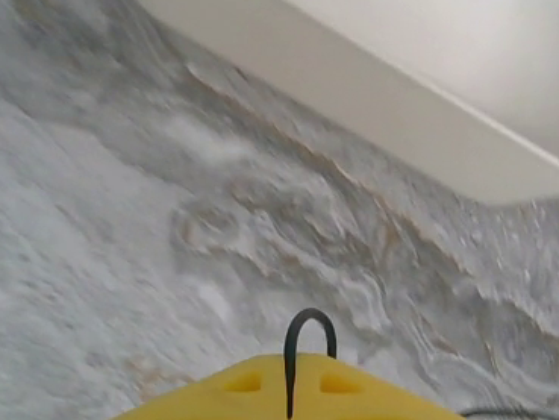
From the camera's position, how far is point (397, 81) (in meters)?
0.20

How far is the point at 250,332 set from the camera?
0.787 ft

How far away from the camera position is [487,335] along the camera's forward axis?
0.28 metres

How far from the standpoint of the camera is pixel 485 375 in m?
0.27

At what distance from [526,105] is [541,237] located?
6.8 cm

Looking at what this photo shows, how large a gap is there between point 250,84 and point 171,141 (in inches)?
1.79

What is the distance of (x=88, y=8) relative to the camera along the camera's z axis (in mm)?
241

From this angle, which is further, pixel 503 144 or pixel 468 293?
pixel 468 293

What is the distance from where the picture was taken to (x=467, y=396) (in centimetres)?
26.8

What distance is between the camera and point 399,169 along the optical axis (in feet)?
0.92

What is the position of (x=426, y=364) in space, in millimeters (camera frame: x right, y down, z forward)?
(64, 67, 264)

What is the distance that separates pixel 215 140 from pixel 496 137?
11.1cm

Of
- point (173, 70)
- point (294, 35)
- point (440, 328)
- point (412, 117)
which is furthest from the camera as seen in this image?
point (440, 328)

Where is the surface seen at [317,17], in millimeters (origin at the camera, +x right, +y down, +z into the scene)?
(12, -62, 187)

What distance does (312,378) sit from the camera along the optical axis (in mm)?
84

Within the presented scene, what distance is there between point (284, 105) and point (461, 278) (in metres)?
0.12

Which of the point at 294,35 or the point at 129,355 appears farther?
the point at 129,355

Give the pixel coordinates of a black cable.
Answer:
(291,358)
